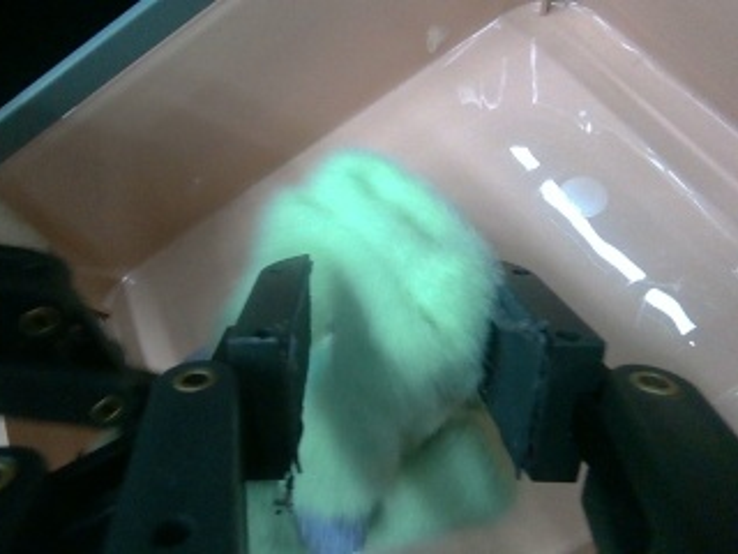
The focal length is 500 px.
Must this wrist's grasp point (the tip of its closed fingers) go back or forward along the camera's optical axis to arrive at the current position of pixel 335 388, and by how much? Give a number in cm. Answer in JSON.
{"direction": "back", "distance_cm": 2.1}

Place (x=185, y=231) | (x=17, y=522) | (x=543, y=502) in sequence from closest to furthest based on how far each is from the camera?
(x=17, y=522), (x=543, y=502), (x=185, y=231)

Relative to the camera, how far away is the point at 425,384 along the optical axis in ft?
0.29

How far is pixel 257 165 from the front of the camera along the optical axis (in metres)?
0.21

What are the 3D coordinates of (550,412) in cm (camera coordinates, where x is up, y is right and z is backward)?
(-2.0, 2.7, -7.5)

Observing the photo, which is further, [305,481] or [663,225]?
[663,225]

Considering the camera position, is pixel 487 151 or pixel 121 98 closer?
pixel 121 98

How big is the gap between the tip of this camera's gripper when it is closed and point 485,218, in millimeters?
87

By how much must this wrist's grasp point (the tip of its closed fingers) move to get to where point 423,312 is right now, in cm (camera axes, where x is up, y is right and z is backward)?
(0.0, 0.7, 2.3)

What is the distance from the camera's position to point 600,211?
17.5 centimetres

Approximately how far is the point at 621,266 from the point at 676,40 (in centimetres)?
7.7

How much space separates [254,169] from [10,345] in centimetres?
14.2

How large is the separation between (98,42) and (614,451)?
0.541 ft

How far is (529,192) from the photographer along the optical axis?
0.18m

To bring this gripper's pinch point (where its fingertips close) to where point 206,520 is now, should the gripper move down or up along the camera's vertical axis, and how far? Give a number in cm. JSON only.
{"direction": "down", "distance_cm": 1.6}

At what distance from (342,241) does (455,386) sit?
0.04 m

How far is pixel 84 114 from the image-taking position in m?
0.16

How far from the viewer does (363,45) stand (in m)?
0.19

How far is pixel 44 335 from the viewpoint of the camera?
2.95 inches

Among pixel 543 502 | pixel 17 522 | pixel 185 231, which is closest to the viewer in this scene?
pixel 17 522

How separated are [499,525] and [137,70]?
7.09 inches

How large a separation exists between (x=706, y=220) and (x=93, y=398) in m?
0.18

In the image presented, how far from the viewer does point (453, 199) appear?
0.625 ft

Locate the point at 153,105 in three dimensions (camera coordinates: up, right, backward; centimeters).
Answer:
(5.8, -7.3, -16.5)

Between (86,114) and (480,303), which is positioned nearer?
(480,303)

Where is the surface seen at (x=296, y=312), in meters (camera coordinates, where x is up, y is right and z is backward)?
(-0.006, -0.011, -0.078)

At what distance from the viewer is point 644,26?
0.18m
